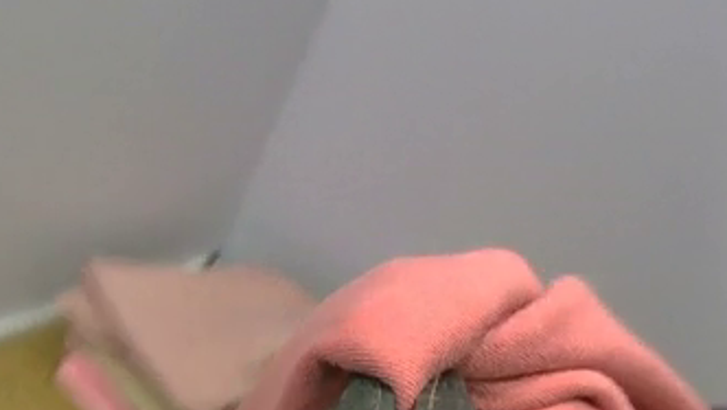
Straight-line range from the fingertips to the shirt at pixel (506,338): 21 mm.
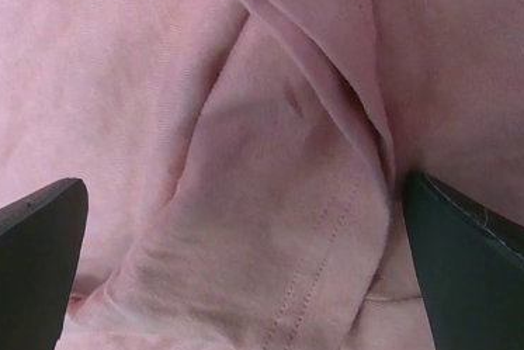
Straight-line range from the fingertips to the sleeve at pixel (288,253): 27 mm.
